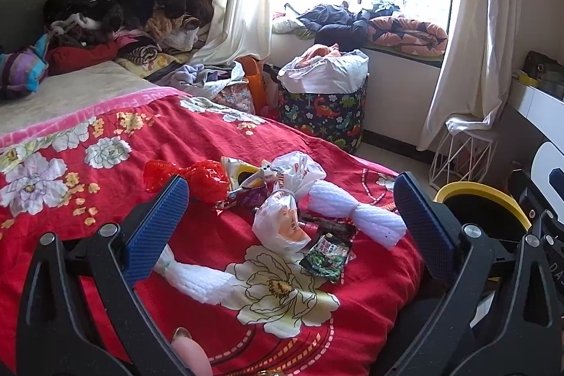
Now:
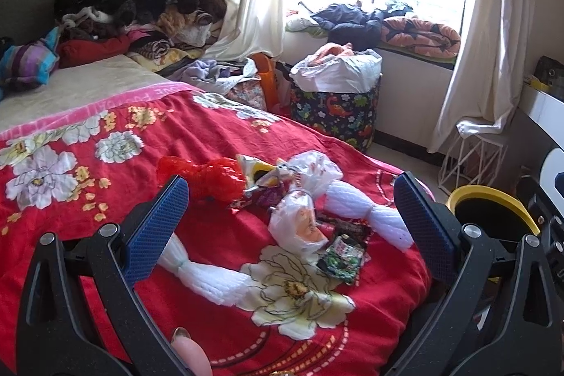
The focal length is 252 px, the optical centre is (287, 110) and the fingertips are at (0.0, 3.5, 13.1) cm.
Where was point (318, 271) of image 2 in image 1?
[303, 269]
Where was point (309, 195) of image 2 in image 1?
[292, 196]
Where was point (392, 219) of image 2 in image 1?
[377, 217]
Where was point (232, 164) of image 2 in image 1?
[215, 166]
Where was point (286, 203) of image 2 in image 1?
[268, 203]
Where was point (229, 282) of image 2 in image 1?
[213, 281]
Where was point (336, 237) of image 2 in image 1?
[321, 236]
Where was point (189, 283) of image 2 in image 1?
[174, 282]
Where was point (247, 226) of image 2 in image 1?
[232, 226]
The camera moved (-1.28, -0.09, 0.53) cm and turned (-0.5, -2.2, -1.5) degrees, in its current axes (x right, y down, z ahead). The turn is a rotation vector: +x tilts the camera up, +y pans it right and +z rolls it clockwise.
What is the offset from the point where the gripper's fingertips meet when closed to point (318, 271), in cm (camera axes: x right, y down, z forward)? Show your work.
In image 1: (303, 269)
Lens distortion: too large to triangulate
Depth ≈ 23.7 cm
Right of the camera ≈ 3.5 cm
Down from the camera ≈ 17.9 cm
From the fingertips = (right, down, depth) − fingertips = (3.5, 17.9, 23.7) − (0.0, 3.5, 13.1) = (3.5, 14.4, 10.6) cm
If I closed now, would that point be between the fingertips? no
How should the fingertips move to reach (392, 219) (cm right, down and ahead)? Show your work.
In image 1: (377, 217)
Lens distortion: too large to triangulate
Depth ≈ 29.3 cm
Right of the camera ≈ 14.1 cm
Down from the camera ≈ 14.6 cm
From the fingertips = (right, down, depth) − fingertips = (14.1, 14.6, 29.3) − (0.0, 3.5, 13.1) = (14.1, 11.1, 16.2) cm
If I closed now, would that point be between the fingertips? no
